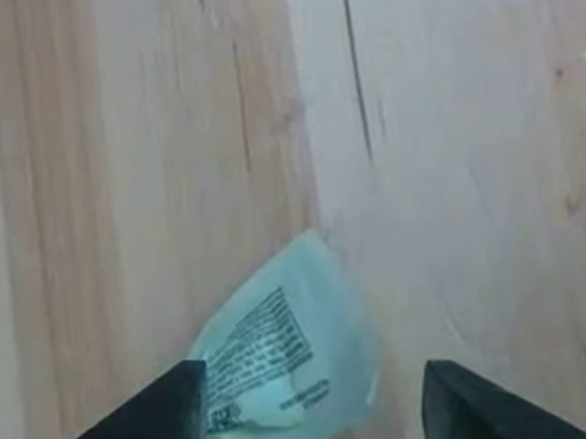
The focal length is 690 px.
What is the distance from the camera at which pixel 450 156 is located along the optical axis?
0.398ft

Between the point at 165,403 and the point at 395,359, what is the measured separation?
0.045 m

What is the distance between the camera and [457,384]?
0.096 metres

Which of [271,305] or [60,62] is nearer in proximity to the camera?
[271,305]

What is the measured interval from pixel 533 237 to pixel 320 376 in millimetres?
41

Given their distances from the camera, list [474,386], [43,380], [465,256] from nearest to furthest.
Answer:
[474,386], [465,256], [43,380]

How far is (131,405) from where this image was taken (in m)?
0.085

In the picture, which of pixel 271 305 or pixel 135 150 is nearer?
pixel 271 305

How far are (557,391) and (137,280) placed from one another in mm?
80

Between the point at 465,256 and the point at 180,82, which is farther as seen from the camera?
the point at 180,82

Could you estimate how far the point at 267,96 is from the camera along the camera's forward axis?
5.35 inches

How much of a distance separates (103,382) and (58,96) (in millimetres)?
64

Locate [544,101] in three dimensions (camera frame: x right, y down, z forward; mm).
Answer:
(41, -19, 118)

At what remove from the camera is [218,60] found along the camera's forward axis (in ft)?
0.464

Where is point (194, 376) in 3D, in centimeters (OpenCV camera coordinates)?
(-1.4, 2.2, 9.7)

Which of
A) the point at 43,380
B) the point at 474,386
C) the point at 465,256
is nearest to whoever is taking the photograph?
the point at 474,386

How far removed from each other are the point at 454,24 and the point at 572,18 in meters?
0.019

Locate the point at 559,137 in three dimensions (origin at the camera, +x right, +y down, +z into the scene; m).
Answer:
(0.043, -0.013, 0.116)

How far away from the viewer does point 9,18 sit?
163 mm

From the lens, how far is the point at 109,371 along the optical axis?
0.136 metres

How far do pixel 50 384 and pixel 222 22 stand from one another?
0.270ft

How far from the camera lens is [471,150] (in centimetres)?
12.0

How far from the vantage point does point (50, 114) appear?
15.4 centimetres
